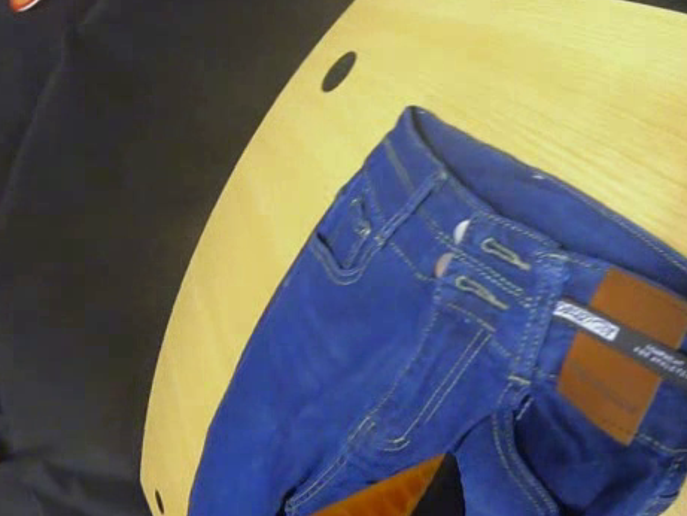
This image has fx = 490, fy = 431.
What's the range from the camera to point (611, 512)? approximately 13.7 centimetres
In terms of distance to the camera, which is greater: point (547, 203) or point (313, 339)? point (313, 339)
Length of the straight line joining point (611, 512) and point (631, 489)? approximately 1.4 centimetres
